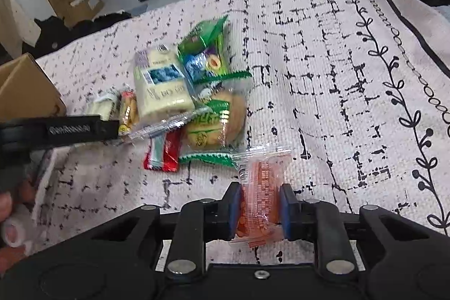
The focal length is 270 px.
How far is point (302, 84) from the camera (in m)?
0.229
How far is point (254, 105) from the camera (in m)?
0.205
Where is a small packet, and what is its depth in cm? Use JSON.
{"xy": [211, 136], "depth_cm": 19.4}
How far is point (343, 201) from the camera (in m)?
0.162
